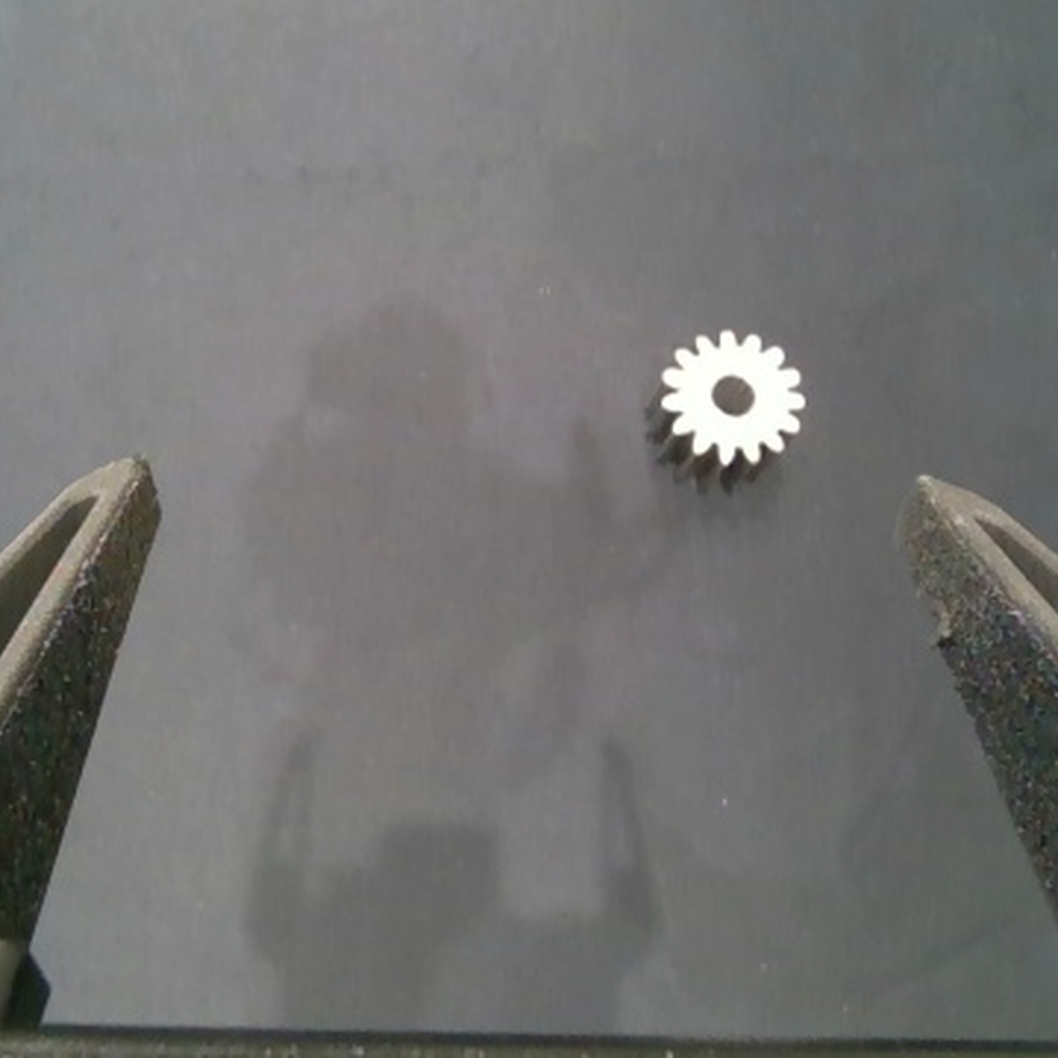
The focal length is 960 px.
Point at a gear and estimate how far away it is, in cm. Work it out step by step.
Position in the image: (721, 415)
Endpoints: (669, 460), (781, 348)
Span in the image = √((781 − 669)² + (460 − 348)²) = 158 px
Real span ≈ 5.6 cm
Distance from the camera = focal length × real span ÷ span in the image = 960 × 5.6 ÷ 158 = 34.0 cm
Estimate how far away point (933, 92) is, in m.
0.411
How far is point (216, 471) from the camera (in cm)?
35.8
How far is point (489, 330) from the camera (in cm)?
37.6
